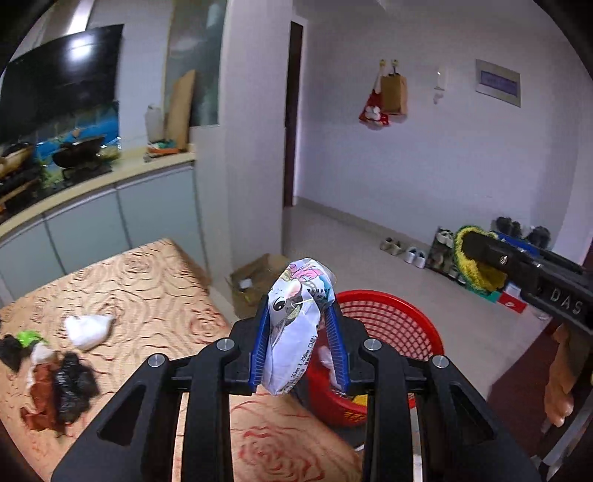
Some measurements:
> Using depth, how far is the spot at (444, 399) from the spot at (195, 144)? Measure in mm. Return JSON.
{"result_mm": 1077}
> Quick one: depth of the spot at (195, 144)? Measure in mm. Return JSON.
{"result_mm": 868}
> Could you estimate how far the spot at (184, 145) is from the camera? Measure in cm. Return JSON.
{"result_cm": 88.1}
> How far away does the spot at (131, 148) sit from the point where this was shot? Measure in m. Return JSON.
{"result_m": 1.046}
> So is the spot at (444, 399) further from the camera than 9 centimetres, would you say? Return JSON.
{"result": false}
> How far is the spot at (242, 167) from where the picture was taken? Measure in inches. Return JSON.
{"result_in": 33.2}
